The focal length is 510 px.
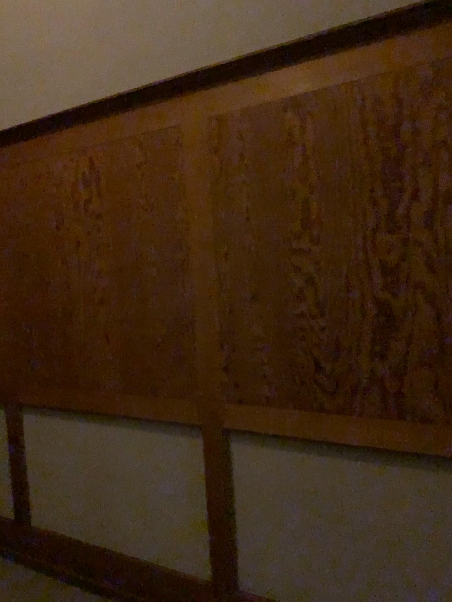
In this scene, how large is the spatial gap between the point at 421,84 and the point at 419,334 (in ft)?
2.50

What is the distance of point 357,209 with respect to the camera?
5.44 ft

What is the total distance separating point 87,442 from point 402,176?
1.85 meters

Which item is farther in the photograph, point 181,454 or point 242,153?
point 181,454

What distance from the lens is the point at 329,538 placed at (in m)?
1.82

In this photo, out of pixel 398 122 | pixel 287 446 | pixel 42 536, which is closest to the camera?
pixel 398 122

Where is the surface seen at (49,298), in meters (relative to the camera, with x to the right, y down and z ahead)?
(-0.86, 0.02, 2.47)

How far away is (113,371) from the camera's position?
229 centimetres

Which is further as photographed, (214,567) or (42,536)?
(42,536)

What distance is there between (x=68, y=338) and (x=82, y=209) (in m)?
0.62

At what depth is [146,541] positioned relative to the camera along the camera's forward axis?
7.47ft

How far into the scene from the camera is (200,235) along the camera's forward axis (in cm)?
199

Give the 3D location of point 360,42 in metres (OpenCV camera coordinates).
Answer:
(0.43, -0.81, 1.62)

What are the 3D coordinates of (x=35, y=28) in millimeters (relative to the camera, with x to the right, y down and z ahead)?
(-920, -1292, 2451)

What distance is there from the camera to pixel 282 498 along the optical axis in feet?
6.27

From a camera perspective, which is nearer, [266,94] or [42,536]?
[266,94]

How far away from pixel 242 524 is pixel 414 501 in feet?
2.29

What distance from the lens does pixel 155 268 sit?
83.2 inches

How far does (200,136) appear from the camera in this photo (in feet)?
6.43

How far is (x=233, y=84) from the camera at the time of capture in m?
1.87

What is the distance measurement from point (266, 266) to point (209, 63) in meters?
0.82

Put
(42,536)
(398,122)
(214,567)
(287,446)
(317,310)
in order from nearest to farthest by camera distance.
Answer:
(398,122) → (317,310) → (287,446) → (214,567) → (42,536)

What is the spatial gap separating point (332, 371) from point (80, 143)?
1.51 metres
